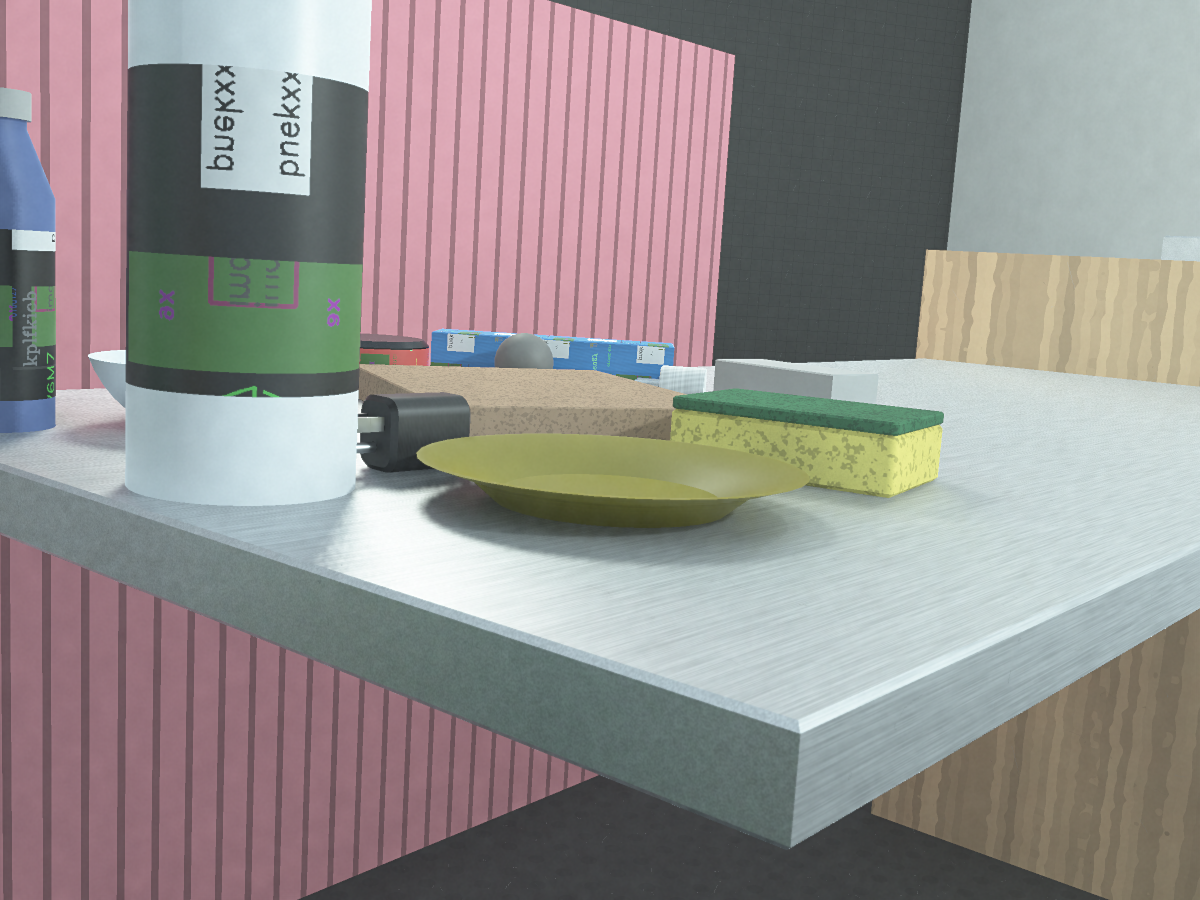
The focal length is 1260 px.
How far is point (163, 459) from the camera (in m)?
0.459
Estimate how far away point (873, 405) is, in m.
0.625
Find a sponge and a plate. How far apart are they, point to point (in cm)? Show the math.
Sponge: pixel (819, 437), depth: about 57.3 cm
Plate: pixel (612, 477), depth: about 54.6 cm
Offset in the image plane: about 9.6 cm
Depth offset = 57.3 - 54.6 = 2.7 cm
Straight-line distance = sqrt(offset in the image plane^2 + depth offset^2) = sqrt(9.6^2 + 2.7^2) = 10.0 cm
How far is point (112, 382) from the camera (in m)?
0.613
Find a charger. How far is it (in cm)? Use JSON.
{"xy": [679, 379], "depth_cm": 89.3}
